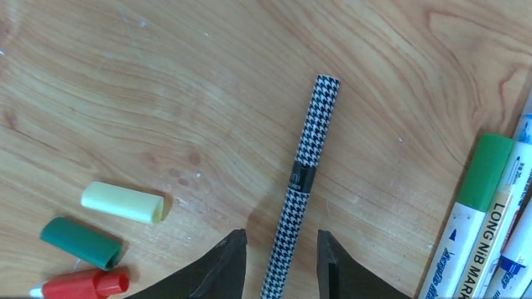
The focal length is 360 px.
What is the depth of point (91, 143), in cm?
15.1
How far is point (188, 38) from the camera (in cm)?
14.2
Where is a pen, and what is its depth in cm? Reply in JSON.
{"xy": [487, 164], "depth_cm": 14.2}
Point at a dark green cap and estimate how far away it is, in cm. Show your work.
Location: (92, 246)
Edges: (45, 226), (117, 258)
Size in pixels = √((117 - 45)² + (258 - 226)²) = 79 px
Real size ≈ 3.2 cm
Depth = focal length · real size / size in pixels = 360 · 3.2 / 79 = 14.6 cm
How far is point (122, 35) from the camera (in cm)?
14.2
